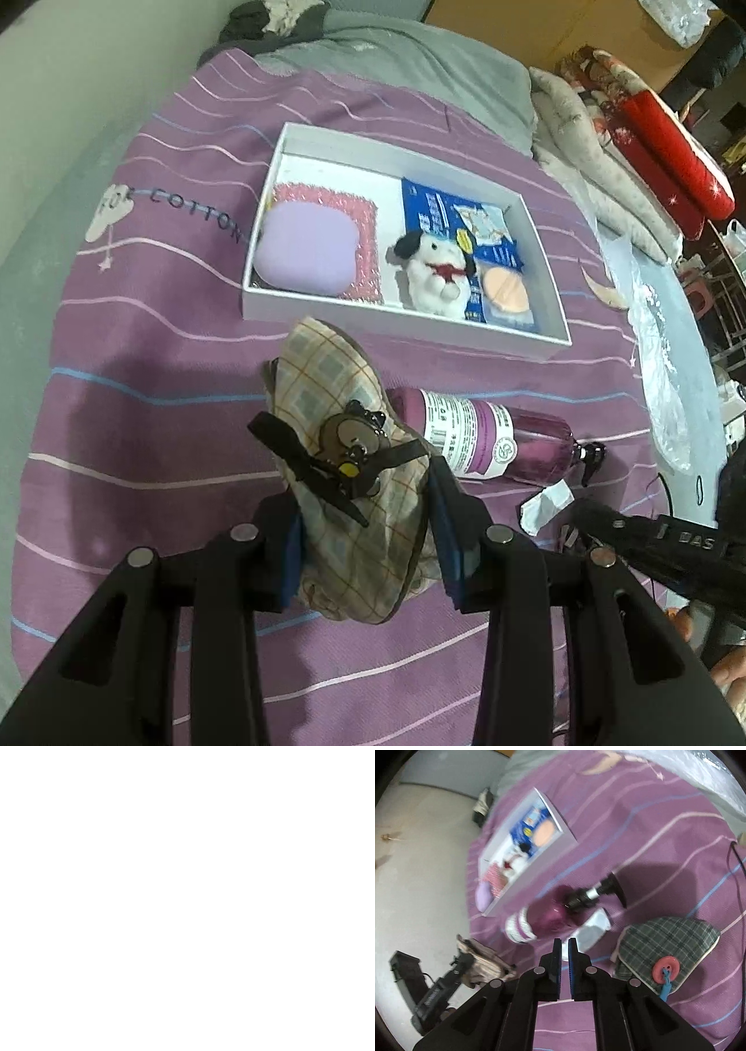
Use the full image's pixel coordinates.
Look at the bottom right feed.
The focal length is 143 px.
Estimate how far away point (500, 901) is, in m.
0.267
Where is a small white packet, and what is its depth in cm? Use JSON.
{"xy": [590, 930], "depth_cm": 14.9}
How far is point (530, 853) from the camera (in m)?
0.252
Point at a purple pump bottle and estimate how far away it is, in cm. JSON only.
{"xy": [547, 917], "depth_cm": 16.0}
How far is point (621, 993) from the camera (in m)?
0.060
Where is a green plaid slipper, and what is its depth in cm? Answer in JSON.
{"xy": [669, 942], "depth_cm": 8.7}
